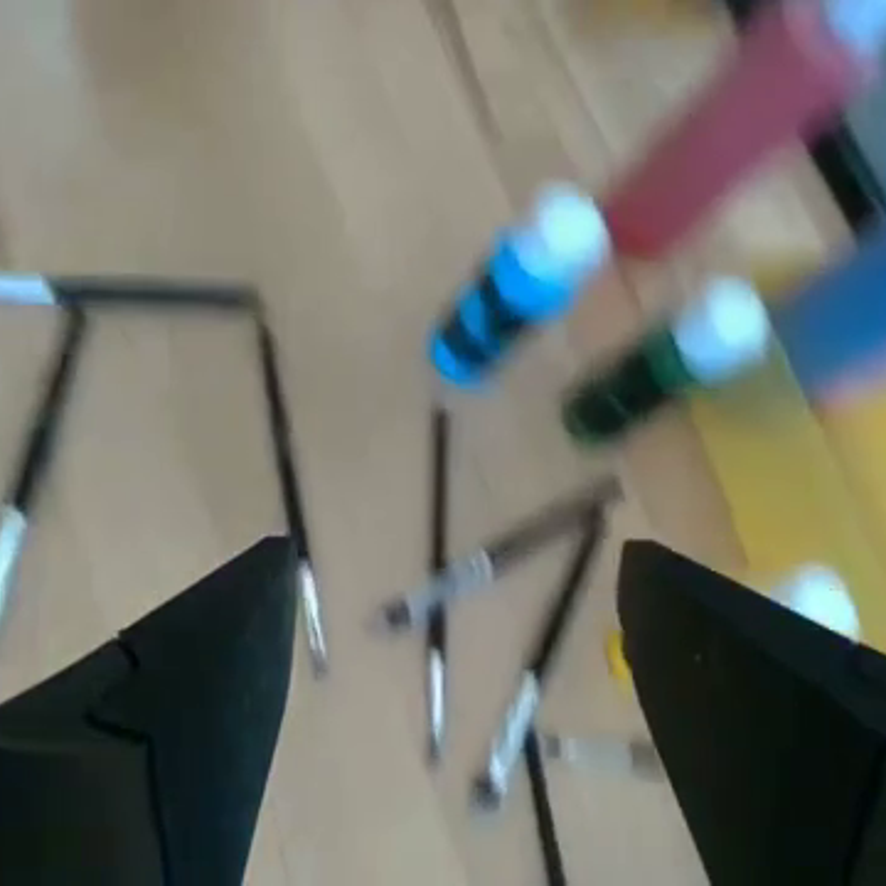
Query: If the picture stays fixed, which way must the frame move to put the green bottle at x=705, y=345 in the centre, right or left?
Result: right
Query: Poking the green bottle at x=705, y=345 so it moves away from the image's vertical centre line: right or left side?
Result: left
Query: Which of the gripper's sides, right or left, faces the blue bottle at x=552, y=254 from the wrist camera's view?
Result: right
